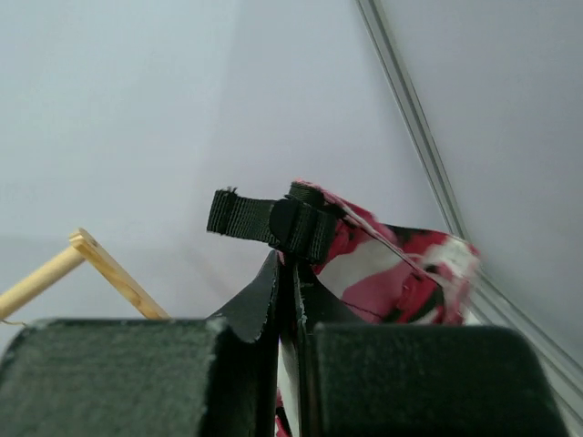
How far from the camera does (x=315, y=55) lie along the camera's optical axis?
0.657 m

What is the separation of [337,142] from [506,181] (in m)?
0.316

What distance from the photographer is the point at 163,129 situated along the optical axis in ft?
2.159

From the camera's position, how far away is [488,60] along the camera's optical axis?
442 millimetres

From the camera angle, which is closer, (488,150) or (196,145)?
(488,150)

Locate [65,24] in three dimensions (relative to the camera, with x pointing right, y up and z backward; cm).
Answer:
(-36.7, 31.3, -56.9)

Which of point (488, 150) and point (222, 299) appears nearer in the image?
point (488, 150)

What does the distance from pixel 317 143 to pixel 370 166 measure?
0.127 meters

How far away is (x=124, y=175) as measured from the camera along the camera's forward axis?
0.677 meters

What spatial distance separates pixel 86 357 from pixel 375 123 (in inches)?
29.41

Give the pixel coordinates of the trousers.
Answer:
(401, 264)

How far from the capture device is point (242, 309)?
0.087 meters

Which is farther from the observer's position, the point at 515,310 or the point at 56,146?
the point at 515,310

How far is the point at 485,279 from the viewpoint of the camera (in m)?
0.813

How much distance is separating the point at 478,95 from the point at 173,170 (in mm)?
535

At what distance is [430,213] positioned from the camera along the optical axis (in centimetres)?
82.7

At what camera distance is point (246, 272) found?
31.54 inches

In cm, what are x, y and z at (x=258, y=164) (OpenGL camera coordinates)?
(-6.9, 10.8, -71.4)

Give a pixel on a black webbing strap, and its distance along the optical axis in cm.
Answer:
[246,216], 11.4 cm
